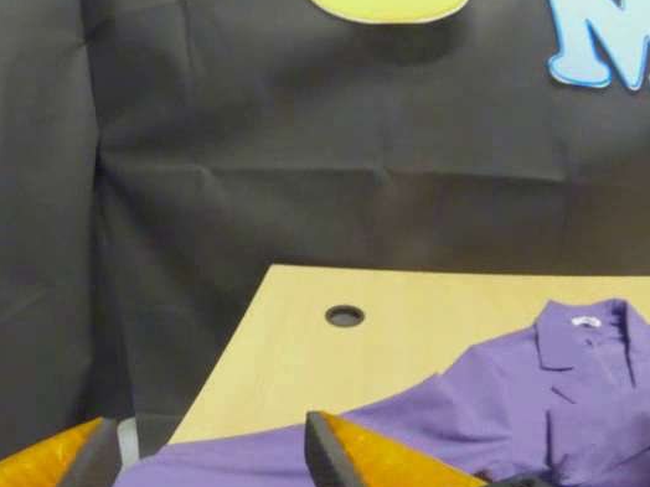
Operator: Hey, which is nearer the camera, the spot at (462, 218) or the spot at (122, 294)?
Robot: the spot at (462, 218)
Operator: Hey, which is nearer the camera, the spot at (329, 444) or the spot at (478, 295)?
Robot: the spot at (329, 444)
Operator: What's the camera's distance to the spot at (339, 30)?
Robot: ~59.1 centimetres
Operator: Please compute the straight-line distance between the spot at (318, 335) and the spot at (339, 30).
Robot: ~55.9 centimetres
